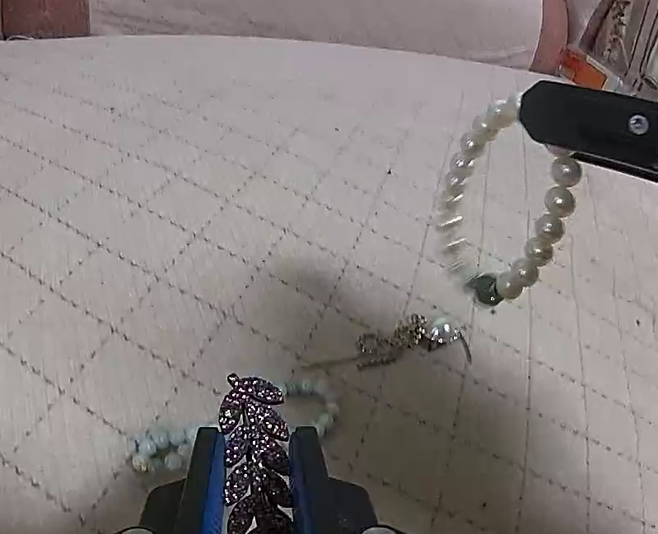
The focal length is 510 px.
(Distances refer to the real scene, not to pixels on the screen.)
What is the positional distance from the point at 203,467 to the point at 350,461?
8.9 centimetres

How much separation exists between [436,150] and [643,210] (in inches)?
9.41

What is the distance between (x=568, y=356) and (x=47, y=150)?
319 millimetres

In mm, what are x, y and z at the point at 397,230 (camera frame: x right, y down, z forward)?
(39, -21, 286)

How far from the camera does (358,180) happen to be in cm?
31.5

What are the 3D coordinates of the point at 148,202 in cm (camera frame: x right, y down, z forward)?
(-9.2, -3.4, 24.8)

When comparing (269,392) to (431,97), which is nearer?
(269,392)

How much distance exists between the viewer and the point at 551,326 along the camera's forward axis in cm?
26.3

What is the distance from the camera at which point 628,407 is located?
23.1 centimetres

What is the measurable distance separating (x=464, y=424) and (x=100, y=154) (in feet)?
0.795

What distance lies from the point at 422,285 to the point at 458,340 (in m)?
0.036

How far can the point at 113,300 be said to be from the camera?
0.197 meters

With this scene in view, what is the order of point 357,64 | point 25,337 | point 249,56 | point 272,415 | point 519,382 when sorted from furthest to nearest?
point 357,64 > point 249,56 > point 519,382 > point 25,337 > point 272,415

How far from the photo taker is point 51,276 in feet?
0.644

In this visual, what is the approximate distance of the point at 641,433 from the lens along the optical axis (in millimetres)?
219

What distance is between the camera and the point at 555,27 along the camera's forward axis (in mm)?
697

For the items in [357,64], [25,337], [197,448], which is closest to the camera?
[197,448]

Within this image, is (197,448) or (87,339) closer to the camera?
(197,448)

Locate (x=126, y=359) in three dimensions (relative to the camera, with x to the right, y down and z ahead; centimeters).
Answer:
(-7.6, 3.5, 17.8)

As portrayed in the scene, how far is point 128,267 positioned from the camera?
0.698ft

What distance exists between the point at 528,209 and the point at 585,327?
0.366 feet

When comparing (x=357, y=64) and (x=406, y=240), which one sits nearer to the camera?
(x=406, y=240)

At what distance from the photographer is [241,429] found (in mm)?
122
